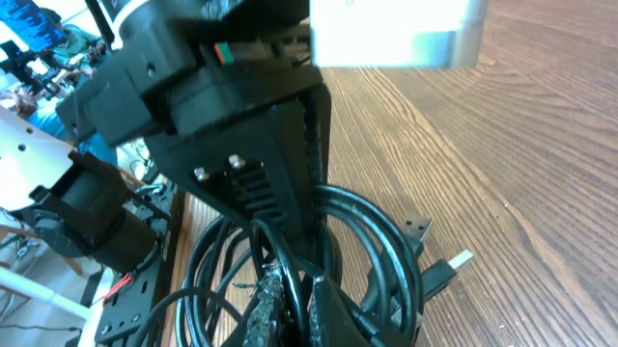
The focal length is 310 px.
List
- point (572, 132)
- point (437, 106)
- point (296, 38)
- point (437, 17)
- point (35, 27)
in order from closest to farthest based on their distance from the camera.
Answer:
point (437, 17)
point (296, 38)
point (572, 132)
point (437, 106)
point (35, 27)

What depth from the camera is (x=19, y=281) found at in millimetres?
1456

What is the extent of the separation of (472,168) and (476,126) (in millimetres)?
62

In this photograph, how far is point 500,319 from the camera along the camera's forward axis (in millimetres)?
220

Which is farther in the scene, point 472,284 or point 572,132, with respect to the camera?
point 572,132

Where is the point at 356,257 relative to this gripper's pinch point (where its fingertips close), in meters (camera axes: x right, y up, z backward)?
(0.048, -0.047, -0.204)

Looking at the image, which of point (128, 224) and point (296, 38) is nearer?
point (296, 38)

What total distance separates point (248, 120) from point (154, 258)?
1.107 feet

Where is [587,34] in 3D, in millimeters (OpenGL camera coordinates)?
(342, 168, -380)

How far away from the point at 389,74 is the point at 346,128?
0.13 meters

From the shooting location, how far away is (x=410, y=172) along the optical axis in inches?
13.51

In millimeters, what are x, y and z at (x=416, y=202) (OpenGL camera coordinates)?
(110, -31, -313)

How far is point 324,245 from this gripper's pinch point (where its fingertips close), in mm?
39

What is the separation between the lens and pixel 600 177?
259 mm

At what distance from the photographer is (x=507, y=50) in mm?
419

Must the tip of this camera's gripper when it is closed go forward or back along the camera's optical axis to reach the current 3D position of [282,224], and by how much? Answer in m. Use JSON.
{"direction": "forward", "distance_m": 0.037}

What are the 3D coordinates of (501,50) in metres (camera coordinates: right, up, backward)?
(0.266, 0.166, -0.423)

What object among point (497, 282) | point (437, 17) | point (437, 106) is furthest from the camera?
point (437, 106)

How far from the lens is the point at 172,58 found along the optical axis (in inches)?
2.95

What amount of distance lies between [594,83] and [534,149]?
111 mm

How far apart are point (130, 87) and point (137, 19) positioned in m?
0.03

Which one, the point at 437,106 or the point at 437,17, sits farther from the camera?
the point at 437,106

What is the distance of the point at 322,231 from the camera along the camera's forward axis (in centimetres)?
13.4

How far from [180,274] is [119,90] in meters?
0.34

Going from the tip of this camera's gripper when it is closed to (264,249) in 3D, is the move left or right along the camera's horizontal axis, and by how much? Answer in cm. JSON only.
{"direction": "left", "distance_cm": 1.9}

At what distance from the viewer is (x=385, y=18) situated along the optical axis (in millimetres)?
73

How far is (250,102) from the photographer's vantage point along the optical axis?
0.09 metres
